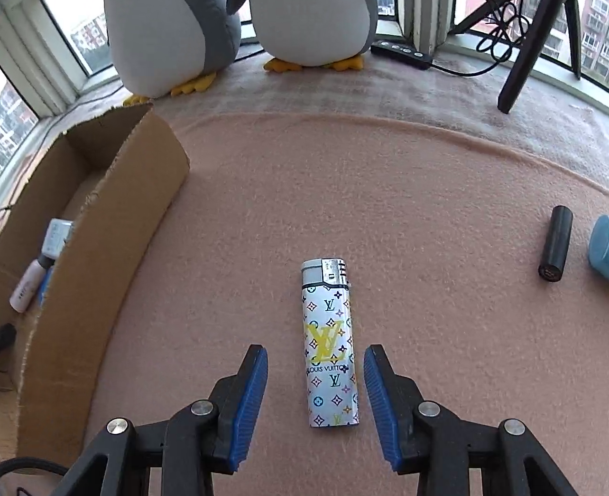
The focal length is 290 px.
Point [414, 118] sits 20.5 cm from the camera.
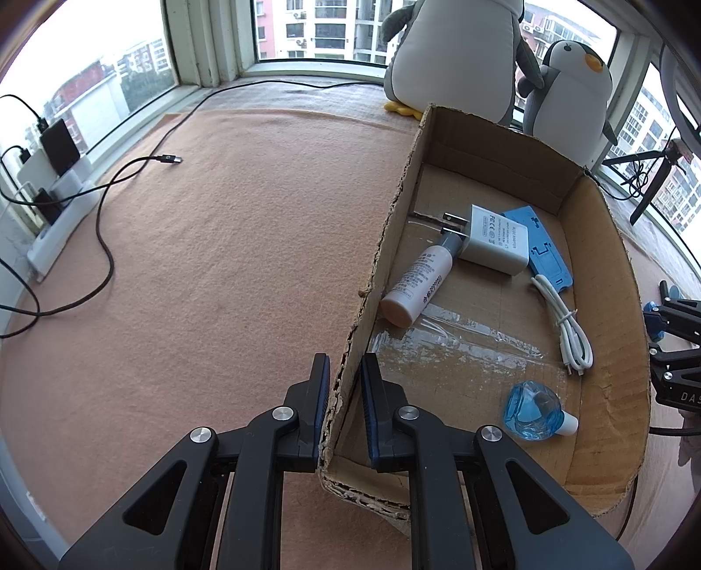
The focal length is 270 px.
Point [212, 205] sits 19.3 cm from the camera.
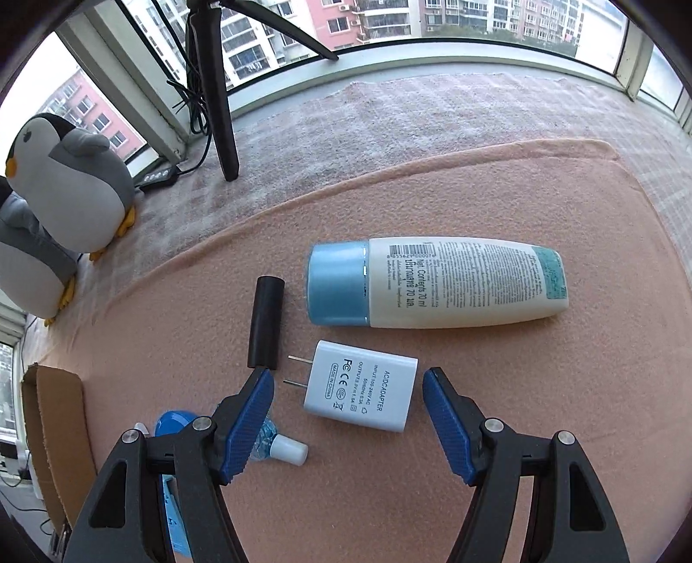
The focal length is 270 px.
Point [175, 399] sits 15.1 cm from the camera.
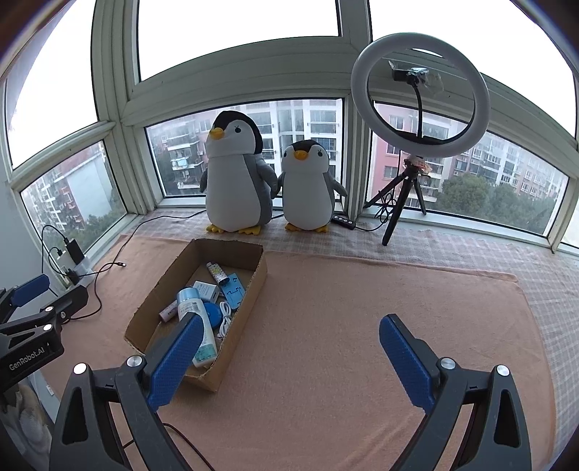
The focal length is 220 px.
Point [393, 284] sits 40.2 cm from the camera.
